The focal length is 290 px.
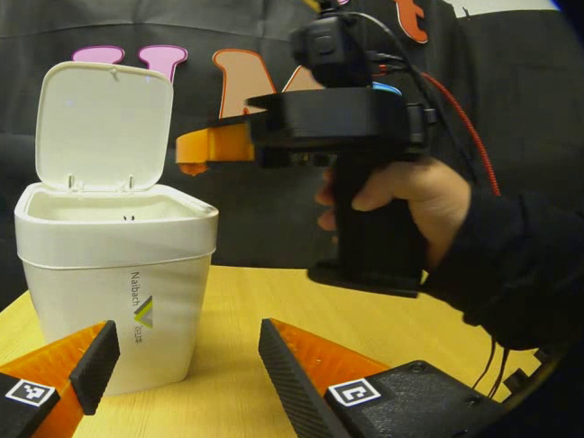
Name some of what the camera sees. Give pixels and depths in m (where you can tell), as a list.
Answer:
- bin (117, 269): 0.203 m
- wooden desktop (228, 421)

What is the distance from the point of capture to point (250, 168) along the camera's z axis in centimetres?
68.0

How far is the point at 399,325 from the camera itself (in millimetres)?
562

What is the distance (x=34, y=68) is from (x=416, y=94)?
1118 millimetres

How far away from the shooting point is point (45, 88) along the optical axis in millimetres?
209

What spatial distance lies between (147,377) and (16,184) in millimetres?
664

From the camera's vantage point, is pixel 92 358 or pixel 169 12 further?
pixel 169 12

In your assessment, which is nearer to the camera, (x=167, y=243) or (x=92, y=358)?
(x=92, y=358)

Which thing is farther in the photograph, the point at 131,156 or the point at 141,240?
the point at 131,156

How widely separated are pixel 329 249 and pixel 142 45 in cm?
79.8

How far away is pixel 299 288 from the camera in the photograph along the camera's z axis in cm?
68.1

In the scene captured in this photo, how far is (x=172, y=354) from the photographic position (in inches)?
11.07

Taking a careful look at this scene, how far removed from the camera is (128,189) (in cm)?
34.0

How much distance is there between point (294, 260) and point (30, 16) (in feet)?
3.77

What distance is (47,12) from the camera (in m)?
0.35

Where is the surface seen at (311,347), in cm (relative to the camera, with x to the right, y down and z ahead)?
(1.4, 6.6, 11.9)

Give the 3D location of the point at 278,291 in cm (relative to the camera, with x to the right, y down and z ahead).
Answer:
(-2.4, 19.1, 65.0)

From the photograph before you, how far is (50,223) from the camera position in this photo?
15.8 cm
